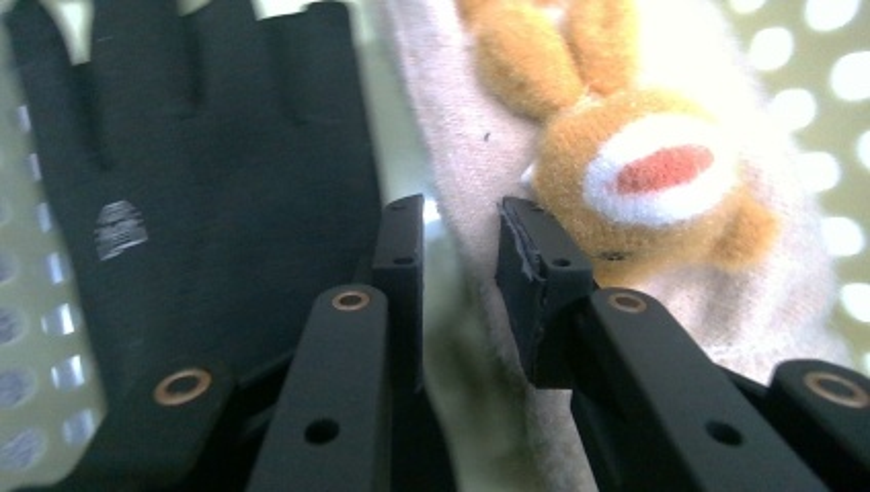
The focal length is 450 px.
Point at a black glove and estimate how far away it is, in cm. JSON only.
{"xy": [204, 146], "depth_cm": 11.3}
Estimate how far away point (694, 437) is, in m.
0.049
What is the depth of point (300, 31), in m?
0.117
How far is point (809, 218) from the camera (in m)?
0.098
